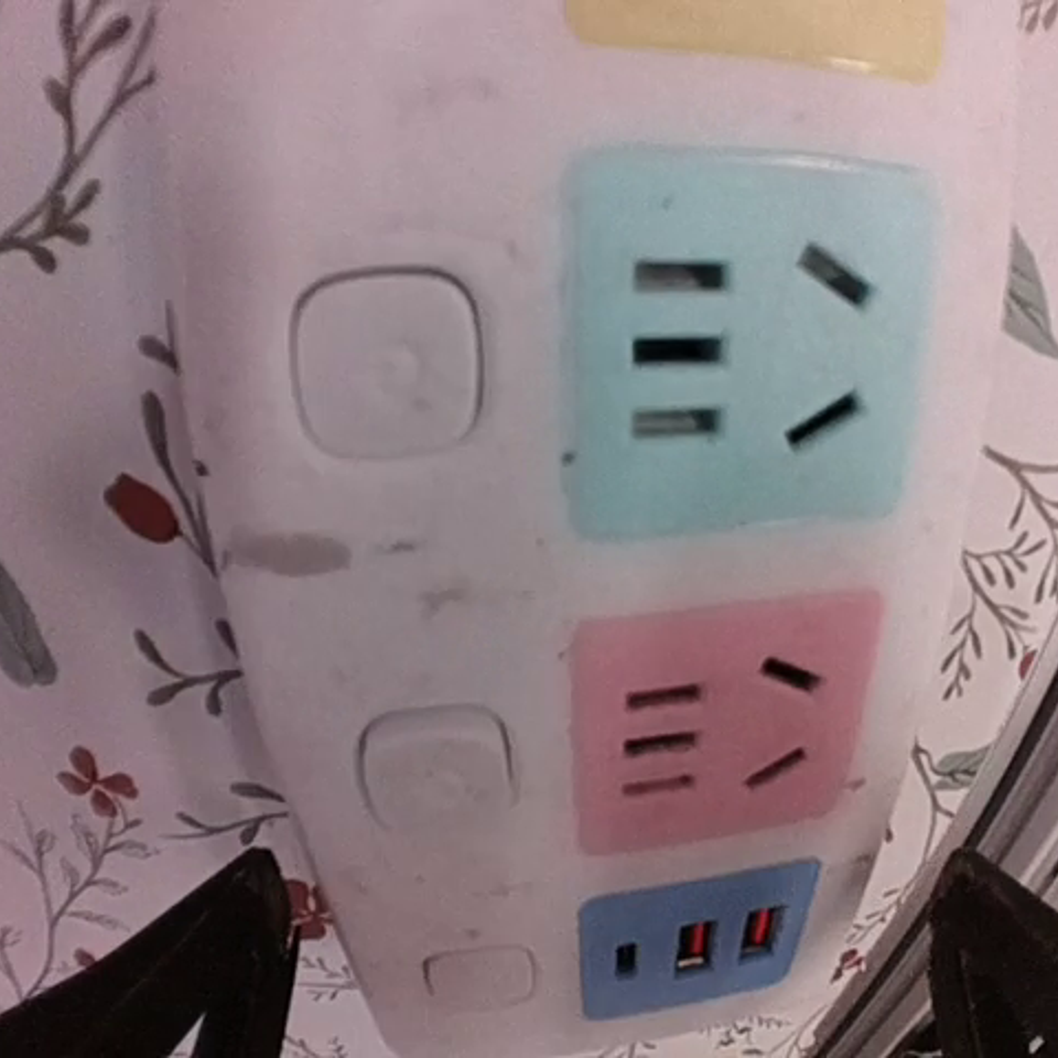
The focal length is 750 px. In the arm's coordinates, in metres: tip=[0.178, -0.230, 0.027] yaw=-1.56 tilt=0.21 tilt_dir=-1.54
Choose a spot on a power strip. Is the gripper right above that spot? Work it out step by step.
Power strip: pixel (587, 329)
Where the gripper would land: (611, 906)
Offset right in the picture ≈ -0.003 m
Offset up in the picture ≈ 0.075 m
Picture right, in the arm's axes = (cos(yaw), sin(yaw)) = (cos(-1.56), sin(-1.56)) = (0.011, -1.000)
Picture up, in the arm's axes = (-sin(yaw), cos(yaw)) = (1.000, 0.011)
Move = offset right × picture right + offset up × picture up = -0.003 × (0.011, -1.000) + 0.075 × (1.000, 0.011) = (0.075, 0.004) m
Target = tip + move = (0.178, -0.230) + (0.075, 0.004) = (0.253, -0.226) m
Length of the move = √(0.075² + 0.004²) = 0.075 m
Lined up (within 0.02 m)? 0.075 ≥ 0.02, so no
